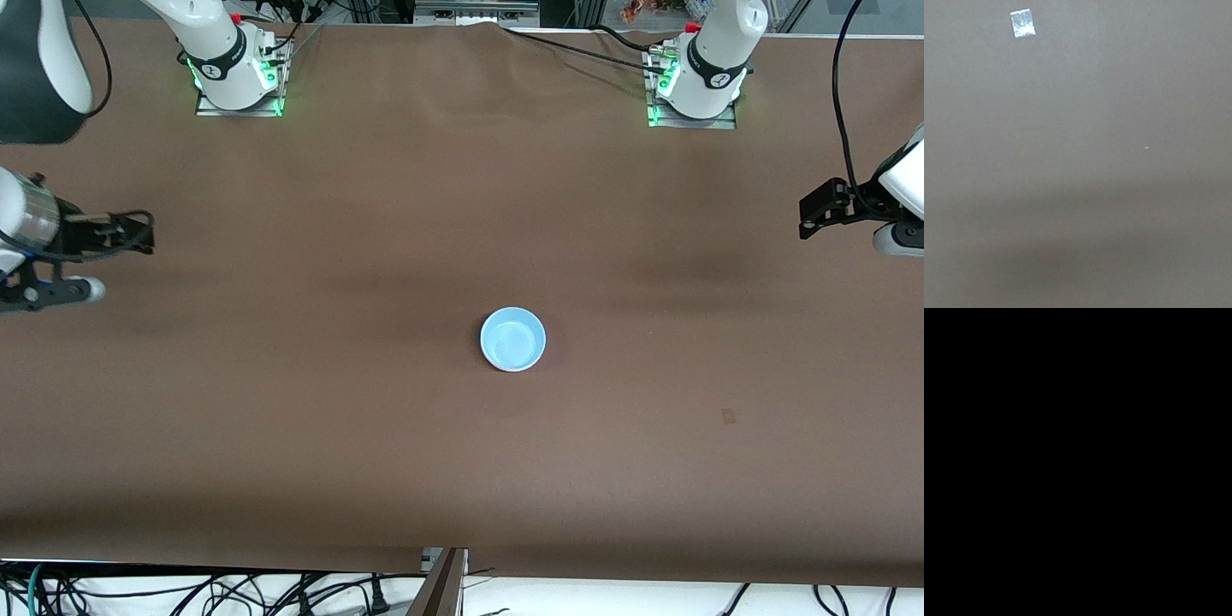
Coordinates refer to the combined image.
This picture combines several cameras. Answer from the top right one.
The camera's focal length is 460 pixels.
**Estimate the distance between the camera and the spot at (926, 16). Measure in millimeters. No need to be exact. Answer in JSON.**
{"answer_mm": 534}

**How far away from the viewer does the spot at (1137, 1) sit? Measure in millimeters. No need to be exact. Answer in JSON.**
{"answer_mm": 540}

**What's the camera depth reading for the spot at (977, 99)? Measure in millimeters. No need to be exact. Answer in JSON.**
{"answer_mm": 548}

